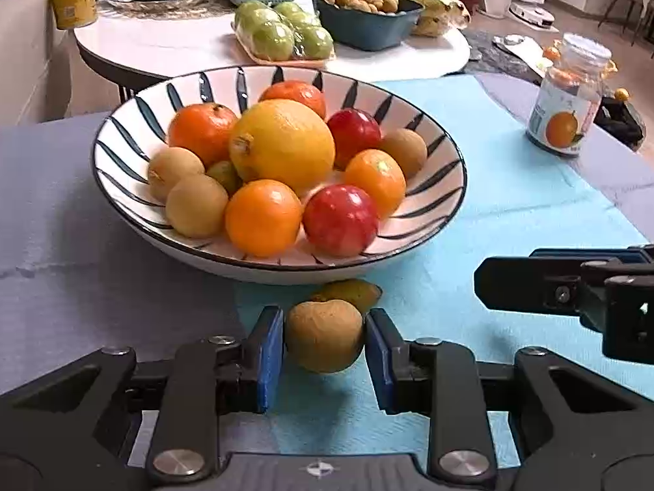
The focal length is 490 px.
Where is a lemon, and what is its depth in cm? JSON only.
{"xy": [282, 144], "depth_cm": 20.6}
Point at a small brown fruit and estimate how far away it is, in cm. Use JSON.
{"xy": [323, 335], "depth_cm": 14.0}
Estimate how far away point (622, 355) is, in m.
0.097
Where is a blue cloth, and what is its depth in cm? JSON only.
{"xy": [515, 187], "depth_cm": 29.1}
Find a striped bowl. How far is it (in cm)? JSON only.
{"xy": [125, 161], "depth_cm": 22.5}
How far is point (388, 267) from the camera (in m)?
0.221
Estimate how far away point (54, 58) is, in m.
0.831
